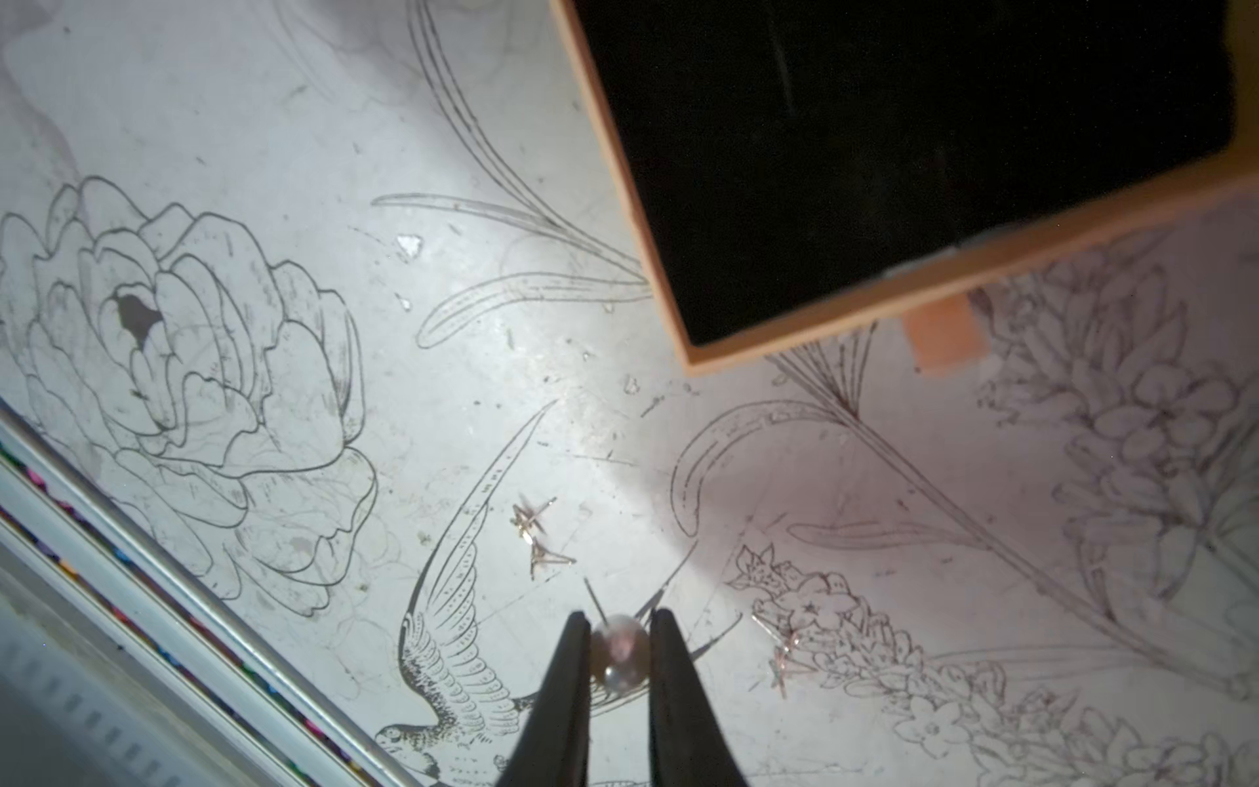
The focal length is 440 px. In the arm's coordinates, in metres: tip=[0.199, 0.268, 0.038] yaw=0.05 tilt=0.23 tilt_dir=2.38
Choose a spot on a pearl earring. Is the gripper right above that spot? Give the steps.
Pearl earring: at (619, 654)
Spot straight below the gripper: (621, 636)
Offset right in the image: about 0.000 m
Offset up in the image: about -0.003 m
Image right, in the arm's axes = (cos(yaw), sin(yaw)) = (cos(0.05), sin(0.05)) = (0.999, 0.050)
Image up, in the arm's axes = (-sin(yaw), cos(yaw)) = (-0.050, 0.999)
Move = offset right * image right + offset up * image up = 0.000 * (0.999, 0.050) + (-0.003) * (-0.050, 0.999) = (0.000, -0.003) m
New position = tip + move = (0.199, 0.268) + (0.000, -0.003) = (0.199, 0.265) m
Length of the move = sqrt(0.000^2 + (-0.003)^2) = 0.003 m
Lined up (within 0.02 m)? 0.003 < 0.02, so yes
